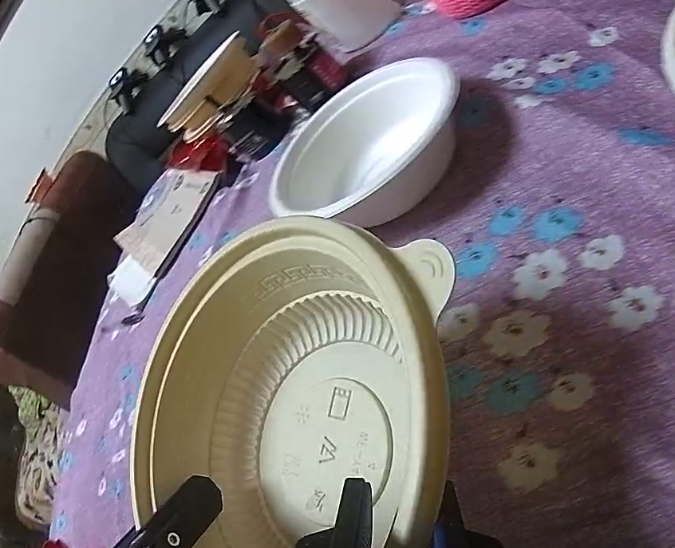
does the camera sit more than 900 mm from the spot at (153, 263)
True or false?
false
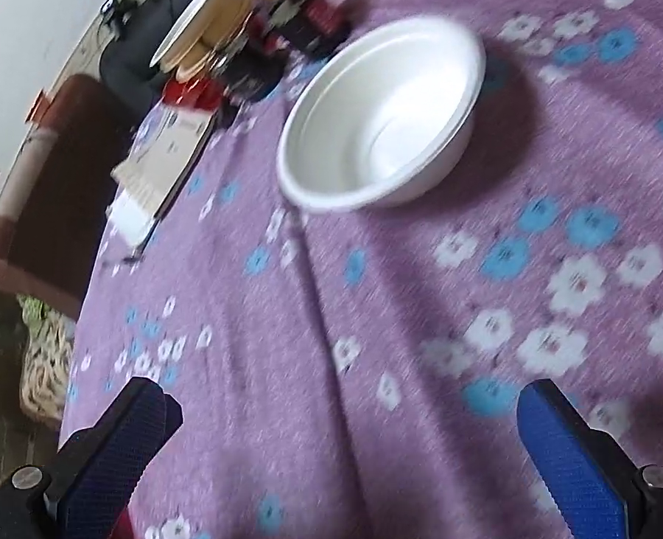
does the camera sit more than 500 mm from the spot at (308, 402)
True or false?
false
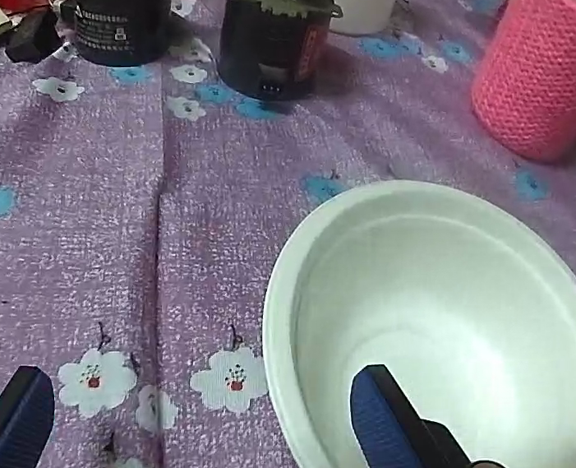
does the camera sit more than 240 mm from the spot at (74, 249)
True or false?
false
